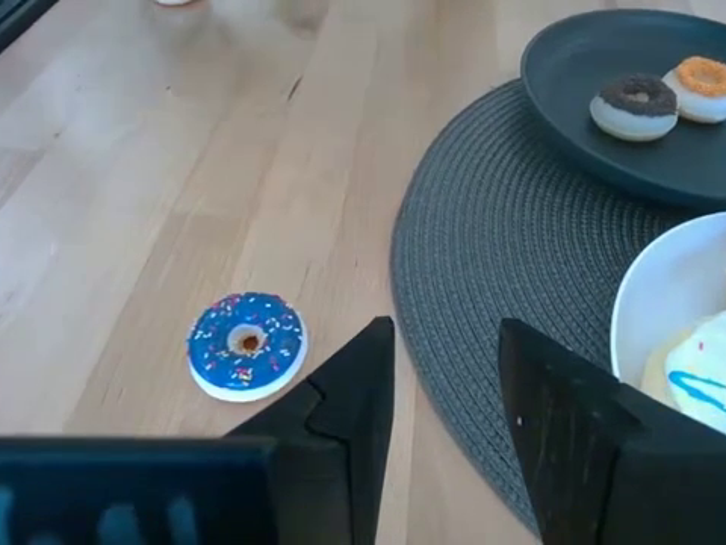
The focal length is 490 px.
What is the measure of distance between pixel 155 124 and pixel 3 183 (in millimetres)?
89

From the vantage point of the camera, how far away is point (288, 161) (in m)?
0.30

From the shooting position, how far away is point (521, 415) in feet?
0.30

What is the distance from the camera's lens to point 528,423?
0.283 ft

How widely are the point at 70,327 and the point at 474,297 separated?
0.607 ft

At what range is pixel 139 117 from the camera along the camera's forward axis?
0.33 m

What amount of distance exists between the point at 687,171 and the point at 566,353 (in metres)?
0.24

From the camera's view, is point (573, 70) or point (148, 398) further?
point (573, 70)

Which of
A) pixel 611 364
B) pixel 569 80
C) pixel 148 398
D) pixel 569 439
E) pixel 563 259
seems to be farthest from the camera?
pixel 569 80

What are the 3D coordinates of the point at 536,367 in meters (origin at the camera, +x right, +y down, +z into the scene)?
(0.030, 0.016, 0.082)

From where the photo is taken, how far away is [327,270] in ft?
0.81

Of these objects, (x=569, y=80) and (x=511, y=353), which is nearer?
(x=511, y=353)

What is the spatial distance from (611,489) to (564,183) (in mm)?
243

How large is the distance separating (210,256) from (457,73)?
21.7cm

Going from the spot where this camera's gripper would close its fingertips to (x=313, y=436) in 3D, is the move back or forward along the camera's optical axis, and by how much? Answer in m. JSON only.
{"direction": "back", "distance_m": 0.048}

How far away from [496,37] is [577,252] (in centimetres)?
21.9

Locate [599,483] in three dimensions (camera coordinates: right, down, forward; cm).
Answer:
(3.1, 2.8, 6.2)

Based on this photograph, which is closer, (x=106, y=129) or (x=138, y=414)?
(x=138, y=414)

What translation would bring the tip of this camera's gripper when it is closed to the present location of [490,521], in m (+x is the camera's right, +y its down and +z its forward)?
(0.027, 0.070, 0.064)

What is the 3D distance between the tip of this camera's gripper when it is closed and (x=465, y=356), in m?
0.11

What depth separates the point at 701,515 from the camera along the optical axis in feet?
0.14

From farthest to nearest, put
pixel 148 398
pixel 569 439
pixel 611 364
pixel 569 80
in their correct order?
1. pixel 569 80
2. pixel 148 398
3. pixel 611 364
4. pixel 569 439

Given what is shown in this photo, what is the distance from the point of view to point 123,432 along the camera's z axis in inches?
7.88

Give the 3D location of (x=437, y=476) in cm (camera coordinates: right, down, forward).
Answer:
(2.8, 7.6, 18.3)

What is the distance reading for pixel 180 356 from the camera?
8.64 inches

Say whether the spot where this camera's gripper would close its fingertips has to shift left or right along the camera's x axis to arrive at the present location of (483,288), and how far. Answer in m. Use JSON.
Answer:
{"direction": "right", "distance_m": 0.039}

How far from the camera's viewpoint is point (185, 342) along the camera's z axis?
22.4 cm
